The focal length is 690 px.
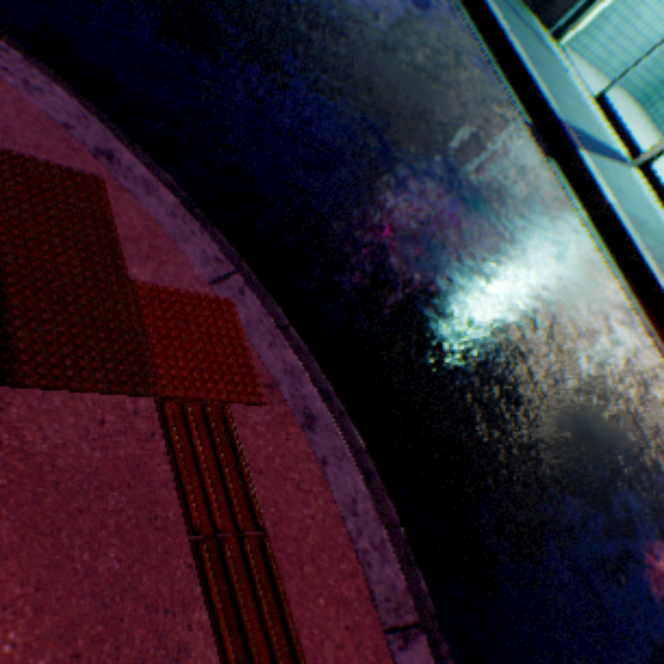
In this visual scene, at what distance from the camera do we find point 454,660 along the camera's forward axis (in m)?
2.91

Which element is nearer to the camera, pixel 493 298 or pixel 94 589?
pixel 94 589

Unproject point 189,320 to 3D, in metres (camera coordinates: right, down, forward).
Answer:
(-0.56, -0.04, 2.62)

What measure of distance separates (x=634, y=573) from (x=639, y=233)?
4903mm

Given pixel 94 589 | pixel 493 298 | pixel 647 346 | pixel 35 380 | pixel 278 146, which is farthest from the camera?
pixel 647 346

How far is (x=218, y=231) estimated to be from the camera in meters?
3.46

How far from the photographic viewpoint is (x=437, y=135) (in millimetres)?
6467

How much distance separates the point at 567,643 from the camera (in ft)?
11.7

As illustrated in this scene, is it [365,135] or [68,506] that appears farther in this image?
[365,135]

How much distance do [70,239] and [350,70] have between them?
4.02m

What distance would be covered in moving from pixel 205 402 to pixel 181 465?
313mm

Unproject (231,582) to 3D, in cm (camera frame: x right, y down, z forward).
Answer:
(-32, 79, 206)

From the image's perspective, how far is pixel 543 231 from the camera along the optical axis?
7.00 metres

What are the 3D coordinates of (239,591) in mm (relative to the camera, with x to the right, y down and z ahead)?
(-292, 813, 2066)

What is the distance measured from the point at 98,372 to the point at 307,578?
99 centimetres

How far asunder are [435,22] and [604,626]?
674cm

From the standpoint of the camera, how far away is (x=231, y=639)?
6.42 ft

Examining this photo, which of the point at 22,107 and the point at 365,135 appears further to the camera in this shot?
the point at 365,135

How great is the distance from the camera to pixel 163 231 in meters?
2.83

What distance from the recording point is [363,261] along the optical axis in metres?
4.32

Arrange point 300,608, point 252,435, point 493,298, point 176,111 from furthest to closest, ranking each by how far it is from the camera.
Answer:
point 493,298 > point 176,111 > point 252,435 > point 300,608

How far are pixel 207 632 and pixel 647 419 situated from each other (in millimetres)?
5067

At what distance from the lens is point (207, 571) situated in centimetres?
202
